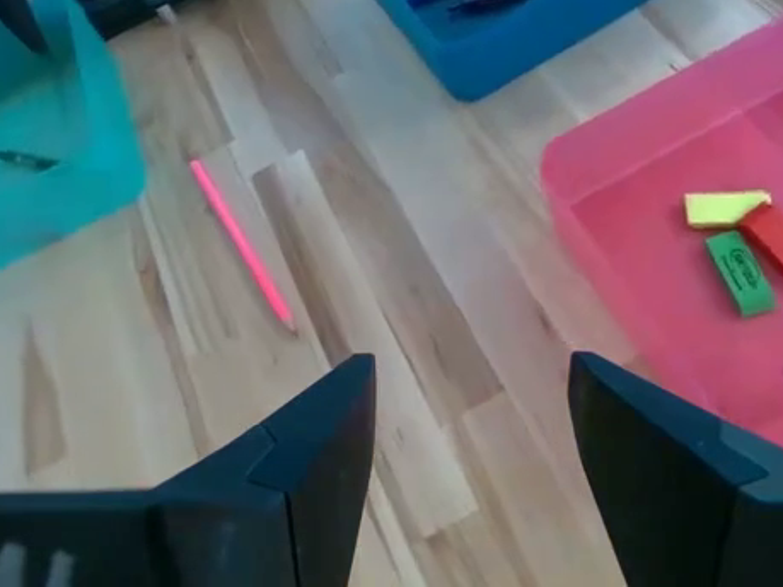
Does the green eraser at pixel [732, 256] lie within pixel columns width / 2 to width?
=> yes
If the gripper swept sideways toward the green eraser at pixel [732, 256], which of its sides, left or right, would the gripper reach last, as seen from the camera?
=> right
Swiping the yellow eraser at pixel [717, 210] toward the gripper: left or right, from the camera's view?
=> left
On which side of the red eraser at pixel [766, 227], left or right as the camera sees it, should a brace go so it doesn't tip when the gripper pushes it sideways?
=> right
